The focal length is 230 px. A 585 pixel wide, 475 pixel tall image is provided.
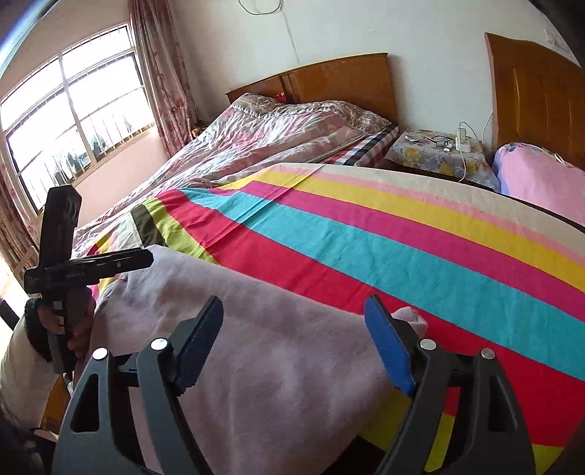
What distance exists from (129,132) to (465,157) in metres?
2.706

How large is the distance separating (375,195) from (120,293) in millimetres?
349

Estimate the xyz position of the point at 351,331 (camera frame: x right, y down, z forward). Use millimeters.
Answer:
(37, 56, 132)

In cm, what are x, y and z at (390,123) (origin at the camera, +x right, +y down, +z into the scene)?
(57.3, -70.1, 111.1)

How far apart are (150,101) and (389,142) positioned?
7.026ft

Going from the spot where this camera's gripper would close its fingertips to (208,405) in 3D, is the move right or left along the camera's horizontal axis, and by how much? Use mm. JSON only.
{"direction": "left", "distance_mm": 55}

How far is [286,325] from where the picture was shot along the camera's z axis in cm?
14.5

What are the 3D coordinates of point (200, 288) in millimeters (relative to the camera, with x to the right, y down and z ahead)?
(-80, 40, 182)

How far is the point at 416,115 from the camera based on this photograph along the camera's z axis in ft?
3.449

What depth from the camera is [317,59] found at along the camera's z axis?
45.42 inches

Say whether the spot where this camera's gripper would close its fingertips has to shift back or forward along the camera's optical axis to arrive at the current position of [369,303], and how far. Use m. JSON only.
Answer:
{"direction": "back", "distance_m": 0.021}

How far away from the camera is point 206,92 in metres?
1.959

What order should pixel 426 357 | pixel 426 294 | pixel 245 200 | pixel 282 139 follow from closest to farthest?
pixel 426 357
pixel 426 294
pixel 245 200
pixel 282 139

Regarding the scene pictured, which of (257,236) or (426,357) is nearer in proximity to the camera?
(426,357)

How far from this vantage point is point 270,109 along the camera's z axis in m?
1.411

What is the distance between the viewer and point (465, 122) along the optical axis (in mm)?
811

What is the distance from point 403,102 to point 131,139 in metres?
2.325

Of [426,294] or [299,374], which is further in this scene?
[426,294]

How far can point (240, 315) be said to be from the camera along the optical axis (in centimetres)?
15.8

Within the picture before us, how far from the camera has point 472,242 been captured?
188 mm

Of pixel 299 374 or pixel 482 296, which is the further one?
pixel 482 296

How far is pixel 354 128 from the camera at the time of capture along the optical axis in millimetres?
1078

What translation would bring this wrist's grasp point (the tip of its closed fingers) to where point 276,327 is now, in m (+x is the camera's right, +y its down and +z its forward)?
(-0.012, 0.022, 0.016)

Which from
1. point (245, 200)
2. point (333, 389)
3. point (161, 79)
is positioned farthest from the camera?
point (161, 79)

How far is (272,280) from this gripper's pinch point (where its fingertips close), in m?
0.106

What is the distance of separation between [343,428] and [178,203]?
0.557 meters

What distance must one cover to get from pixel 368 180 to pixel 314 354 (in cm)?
28.4
